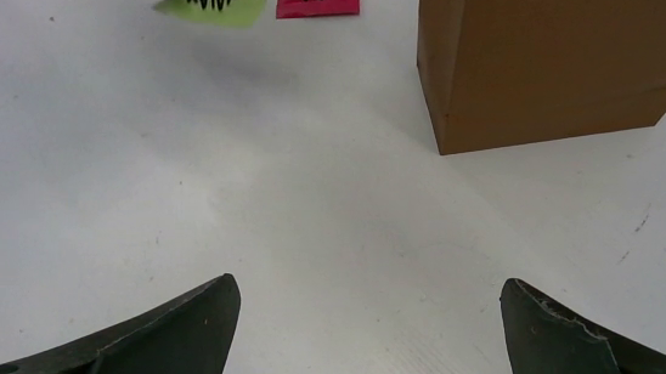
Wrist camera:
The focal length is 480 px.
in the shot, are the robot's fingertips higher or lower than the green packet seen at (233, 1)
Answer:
Lower.
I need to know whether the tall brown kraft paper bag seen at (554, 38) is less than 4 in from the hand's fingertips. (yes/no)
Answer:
No.
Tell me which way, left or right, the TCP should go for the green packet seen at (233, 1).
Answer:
Left.
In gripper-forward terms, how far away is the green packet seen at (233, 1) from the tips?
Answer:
24.9 cm.
